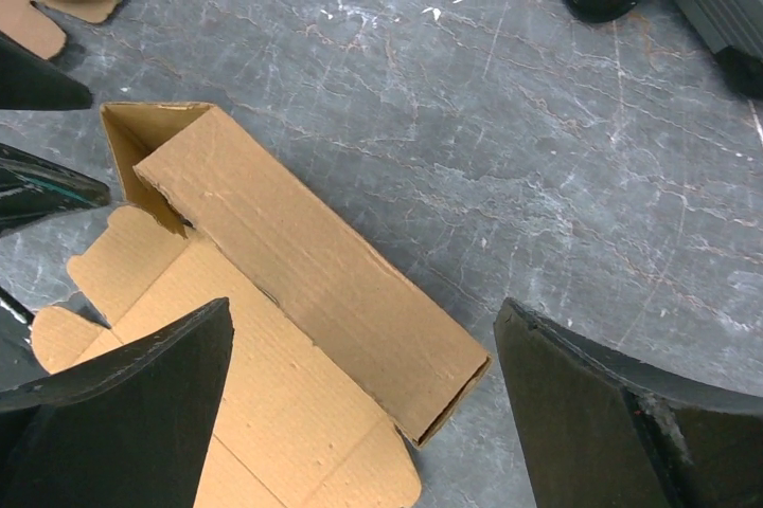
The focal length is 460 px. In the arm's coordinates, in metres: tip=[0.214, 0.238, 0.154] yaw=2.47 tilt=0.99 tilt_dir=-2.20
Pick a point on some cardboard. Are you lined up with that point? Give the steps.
Cardboard: at (355, 364)
Where the gripper would land if lowered vertically: (372, 305)
Offset right in the image: about -0.006 m
Offset up in the image: about -0.026 m
Image right, in the arm's axes = (cos(yaw), sin(yaw)) = (cos(2.47), sin(2.47)) = (-0.783, 0.622)
Image up, in the arm's axes = (-sin(yaw), cos(yaw)) = (-0.622, -0.783)
Move = offset right * image right + offset up * image up = -0.006 * (-0.783, 0.622) + (-0.026) * (-0.622, -0.783) = (0.021, 0.017) m
Goal = tip + move = (0.214, 0.238) + (0.021, 0.017) = (0.235, 0.255) m
Distance to move = sqrt(0.021^2 + 0.017^2) = 0.027 m
Lined up (within 0.02 m)? 0.027 >= 0.02, so no
